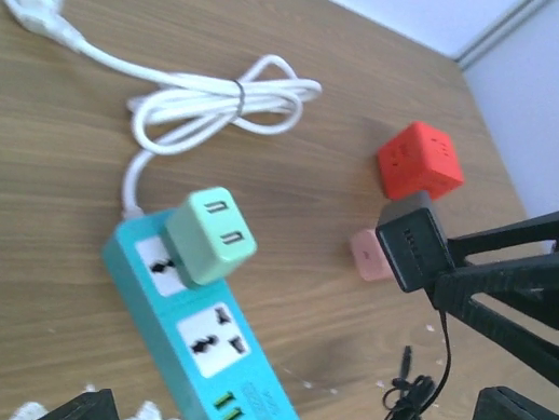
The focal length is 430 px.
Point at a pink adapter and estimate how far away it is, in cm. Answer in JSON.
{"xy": [369, 256], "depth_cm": 36.6}
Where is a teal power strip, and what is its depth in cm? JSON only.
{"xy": [240, 415], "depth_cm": 22.9}
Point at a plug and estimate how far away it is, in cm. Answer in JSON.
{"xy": [208, 238], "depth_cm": 20.7}
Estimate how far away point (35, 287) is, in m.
0.221
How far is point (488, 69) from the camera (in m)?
0.743
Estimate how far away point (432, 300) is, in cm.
19.5
